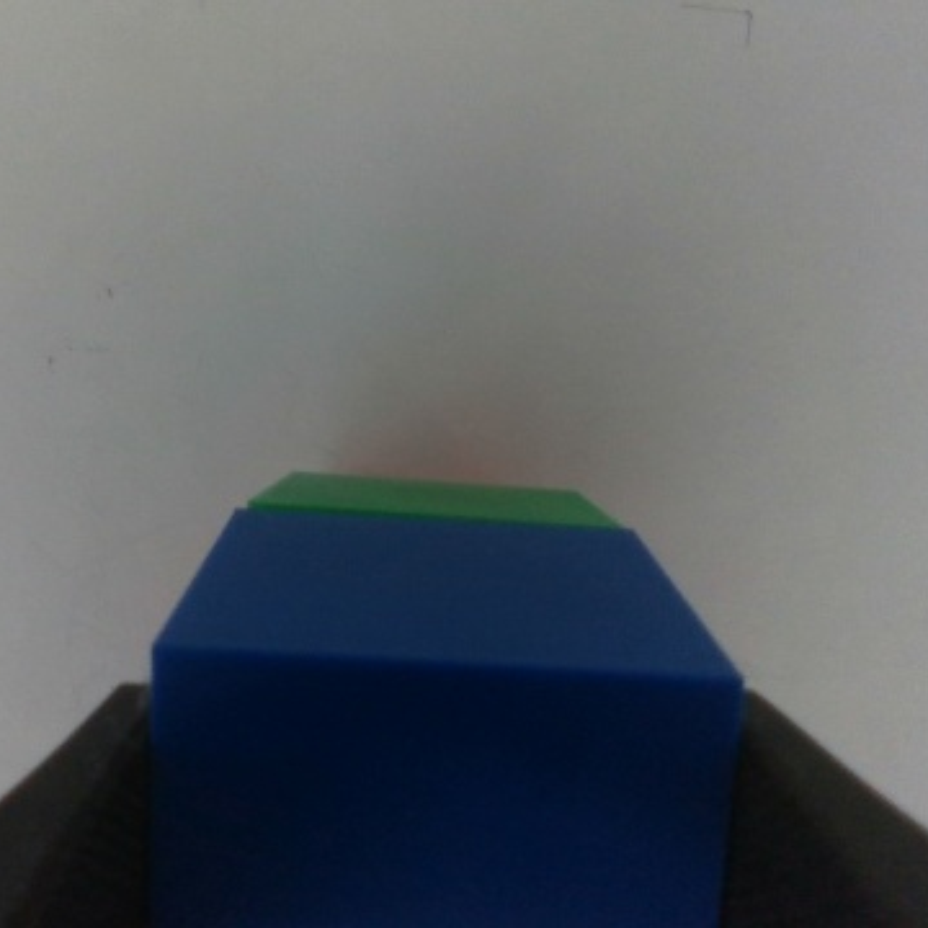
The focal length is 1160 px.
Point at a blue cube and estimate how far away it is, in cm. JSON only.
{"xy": [449, 694], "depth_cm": 10.5}
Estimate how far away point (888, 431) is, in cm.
24.4
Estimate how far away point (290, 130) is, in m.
0.24
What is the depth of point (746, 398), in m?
0.24
